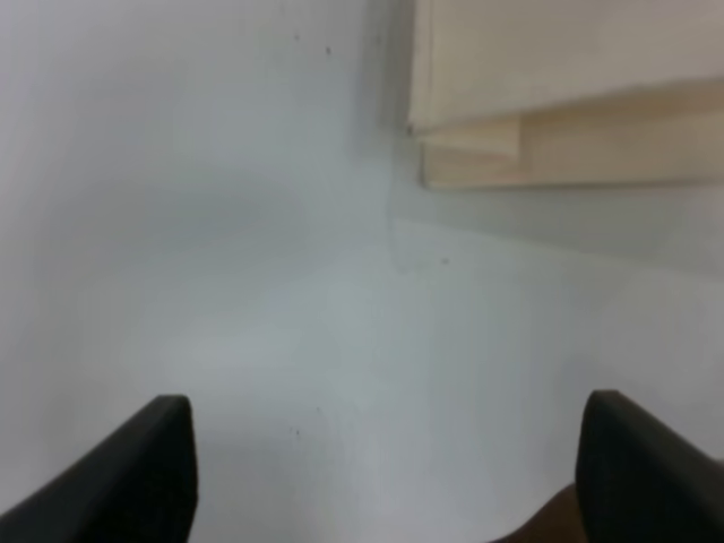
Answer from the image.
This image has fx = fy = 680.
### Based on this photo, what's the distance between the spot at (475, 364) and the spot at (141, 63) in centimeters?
27.8 centimeters

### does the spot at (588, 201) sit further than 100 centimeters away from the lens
no

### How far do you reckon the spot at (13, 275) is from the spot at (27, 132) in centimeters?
9.3 centimeters

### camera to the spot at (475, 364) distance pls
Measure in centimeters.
35.4 centimeters

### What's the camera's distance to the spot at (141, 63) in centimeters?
43.4 centimeters

